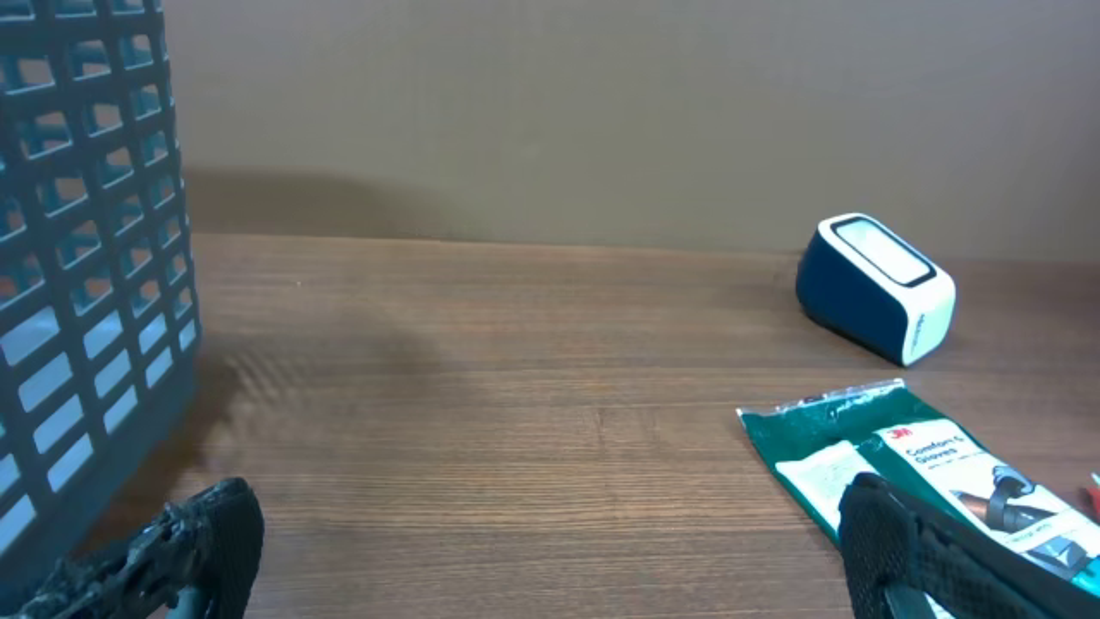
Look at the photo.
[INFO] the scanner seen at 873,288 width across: 13.4cm.
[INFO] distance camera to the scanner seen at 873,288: 45.1cm.
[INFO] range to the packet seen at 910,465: 33.1cm.
